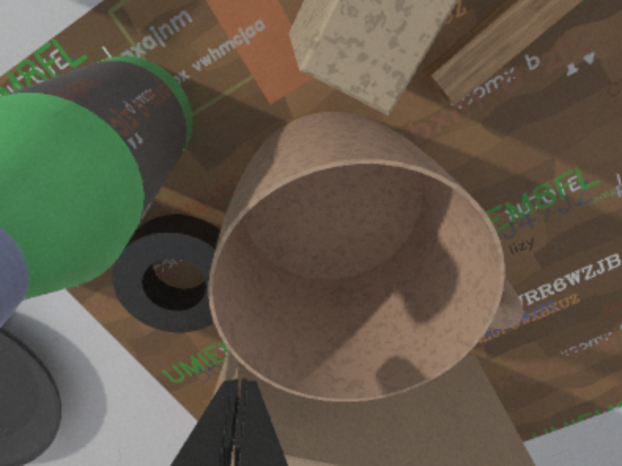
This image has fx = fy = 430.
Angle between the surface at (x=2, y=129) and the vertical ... 28 deg
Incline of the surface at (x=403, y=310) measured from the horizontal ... 87 deg
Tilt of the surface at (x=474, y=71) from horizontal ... 0 deg
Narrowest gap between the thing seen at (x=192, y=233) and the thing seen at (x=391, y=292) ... 0.011 meters
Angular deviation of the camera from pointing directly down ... 30 deg
